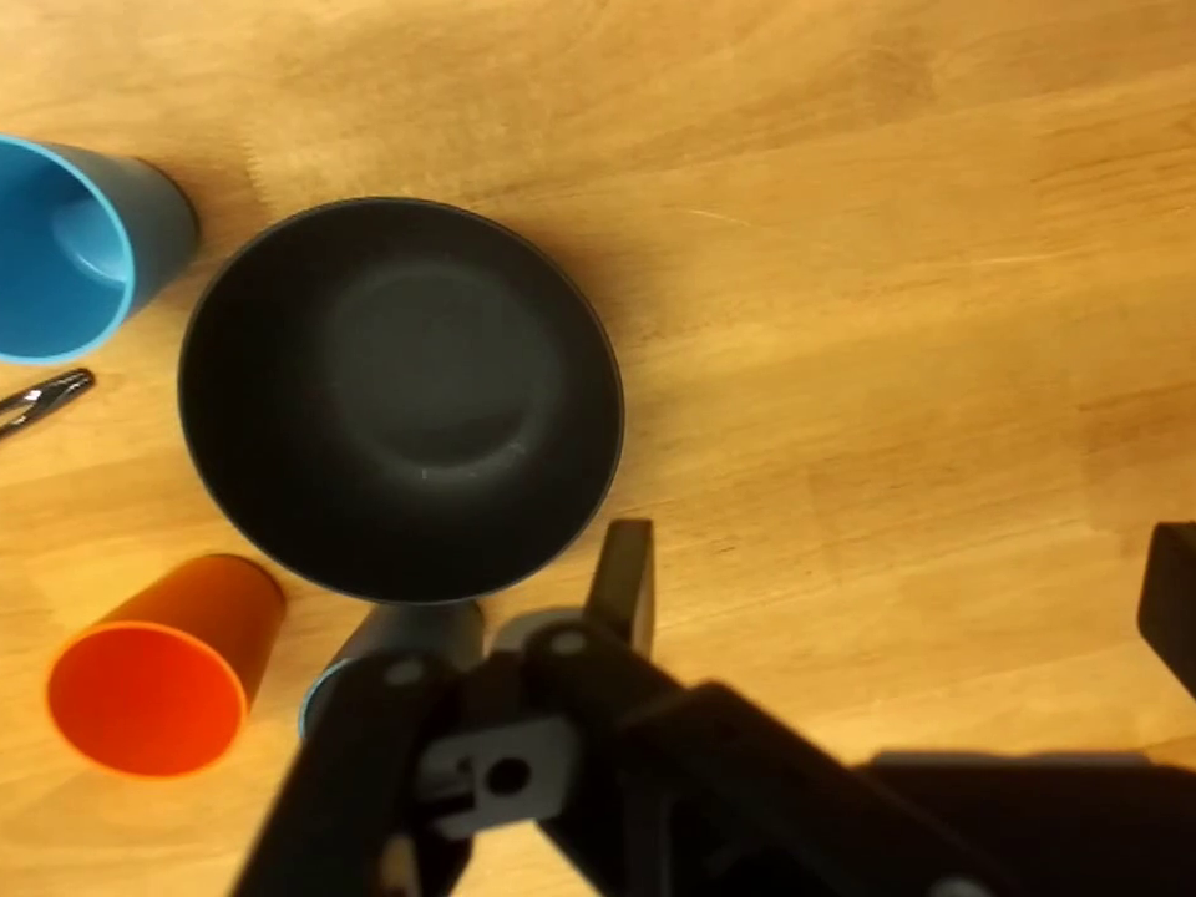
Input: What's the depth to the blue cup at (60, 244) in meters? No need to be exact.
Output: 0.38 m
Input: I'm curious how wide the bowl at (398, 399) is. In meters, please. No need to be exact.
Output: 0.17 m
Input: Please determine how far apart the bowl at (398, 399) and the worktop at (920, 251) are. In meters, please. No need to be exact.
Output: 0.25 m
